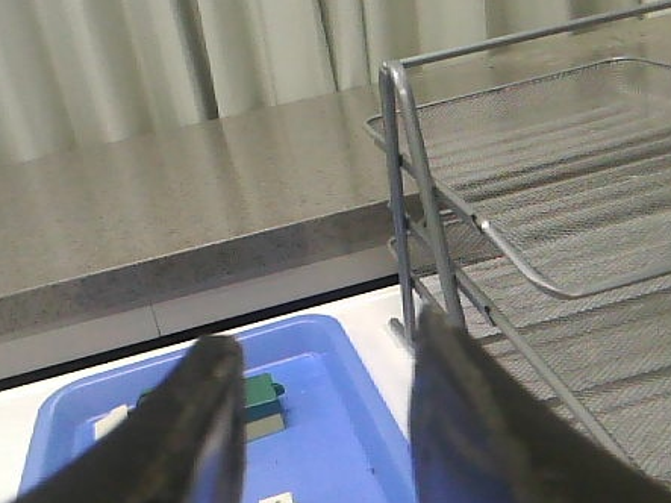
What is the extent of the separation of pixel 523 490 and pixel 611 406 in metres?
0.481

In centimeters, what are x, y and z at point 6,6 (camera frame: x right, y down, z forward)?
(-51.9, -38.6, 115.4)

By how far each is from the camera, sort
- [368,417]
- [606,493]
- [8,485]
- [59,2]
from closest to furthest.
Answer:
[606,493]
[368,417]
[8,485]
[59,2]

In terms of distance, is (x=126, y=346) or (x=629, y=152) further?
(x=126, y=346)

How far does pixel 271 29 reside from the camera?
1232 mm

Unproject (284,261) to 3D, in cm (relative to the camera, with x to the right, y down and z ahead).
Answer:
(-5.2, 1.0, 74.6)

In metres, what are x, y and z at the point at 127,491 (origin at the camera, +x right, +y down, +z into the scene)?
(-0.020, 0.023, 0.074)

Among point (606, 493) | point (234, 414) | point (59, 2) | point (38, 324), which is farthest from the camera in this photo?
point (59, 2)

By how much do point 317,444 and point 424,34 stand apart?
0.965 m

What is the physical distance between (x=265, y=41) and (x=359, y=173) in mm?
510

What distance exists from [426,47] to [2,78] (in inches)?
28.65

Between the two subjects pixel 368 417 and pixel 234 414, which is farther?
pixel 368 417

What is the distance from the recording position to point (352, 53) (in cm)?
127.6

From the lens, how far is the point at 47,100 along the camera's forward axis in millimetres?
1229

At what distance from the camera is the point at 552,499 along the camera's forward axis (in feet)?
0.237

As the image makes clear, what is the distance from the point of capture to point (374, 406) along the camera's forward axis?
543 mm

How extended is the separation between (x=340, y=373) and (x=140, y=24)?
82.5 cm

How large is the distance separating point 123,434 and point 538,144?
1.851 feet

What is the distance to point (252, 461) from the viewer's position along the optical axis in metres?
0.557

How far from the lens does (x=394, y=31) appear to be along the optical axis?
1.295m

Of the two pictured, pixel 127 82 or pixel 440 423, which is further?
pixel 127 82

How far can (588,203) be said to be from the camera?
48.7 cm

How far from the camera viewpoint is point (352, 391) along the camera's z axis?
0.580 metres
